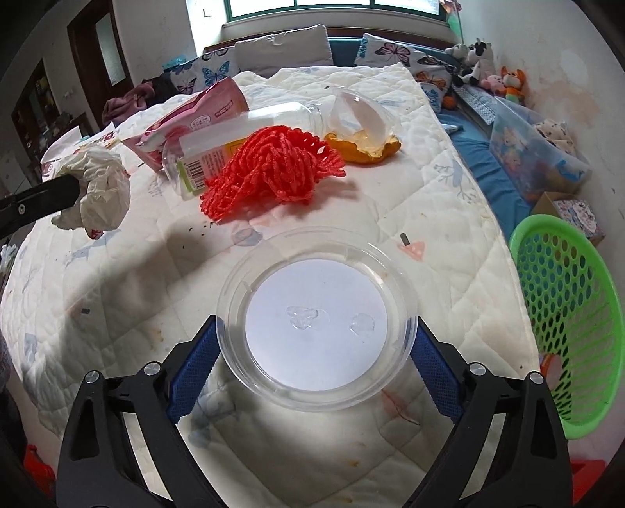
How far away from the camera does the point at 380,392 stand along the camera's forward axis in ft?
0.318

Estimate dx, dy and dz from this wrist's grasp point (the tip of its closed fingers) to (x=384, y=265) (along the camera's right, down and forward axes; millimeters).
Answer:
(39, -29, 5)

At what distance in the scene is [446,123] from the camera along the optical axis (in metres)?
0.912

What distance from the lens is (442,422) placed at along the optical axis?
0.083 m

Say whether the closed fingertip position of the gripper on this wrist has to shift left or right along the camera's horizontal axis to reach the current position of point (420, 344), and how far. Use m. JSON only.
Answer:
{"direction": "right", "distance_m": 0.046}

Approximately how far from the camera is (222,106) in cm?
18.3

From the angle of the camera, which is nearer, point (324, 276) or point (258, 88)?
point (324, 276)

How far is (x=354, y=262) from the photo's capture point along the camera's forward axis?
0.137 metres

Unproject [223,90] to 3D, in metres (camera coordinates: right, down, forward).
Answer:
(-0.082, -0.144, 0.168)

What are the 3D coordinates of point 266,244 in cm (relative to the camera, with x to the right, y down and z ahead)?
(-2.9, -0.5, 14.7)

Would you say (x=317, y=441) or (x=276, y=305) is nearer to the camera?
(x=317, y=441)

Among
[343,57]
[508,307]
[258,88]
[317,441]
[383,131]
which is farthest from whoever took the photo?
[343,57]

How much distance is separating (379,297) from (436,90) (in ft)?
4.789

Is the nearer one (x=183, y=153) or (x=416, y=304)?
(x=416, y=304)

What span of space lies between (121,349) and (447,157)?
31.9 cm

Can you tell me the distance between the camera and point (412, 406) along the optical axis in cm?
9.1

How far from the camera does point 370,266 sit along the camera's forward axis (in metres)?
0.135

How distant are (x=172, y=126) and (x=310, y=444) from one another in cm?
25.2

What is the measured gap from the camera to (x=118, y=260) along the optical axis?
0.155 metres

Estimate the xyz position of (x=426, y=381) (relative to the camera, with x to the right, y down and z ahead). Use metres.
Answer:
(0.047, 0.054, 0.082)

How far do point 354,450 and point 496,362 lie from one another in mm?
89

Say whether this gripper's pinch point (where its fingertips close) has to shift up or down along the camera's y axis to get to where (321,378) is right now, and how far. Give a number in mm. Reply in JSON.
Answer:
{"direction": "down", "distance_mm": 23}

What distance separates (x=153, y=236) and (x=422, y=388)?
0.215 meters

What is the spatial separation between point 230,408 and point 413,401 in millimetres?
89

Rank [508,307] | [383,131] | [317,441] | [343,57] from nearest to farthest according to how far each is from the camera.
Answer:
[317,441], [508,307], [383,131], [343,57]

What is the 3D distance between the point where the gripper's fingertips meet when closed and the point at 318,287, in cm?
1.8

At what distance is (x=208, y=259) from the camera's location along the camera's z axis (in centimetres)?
14.9
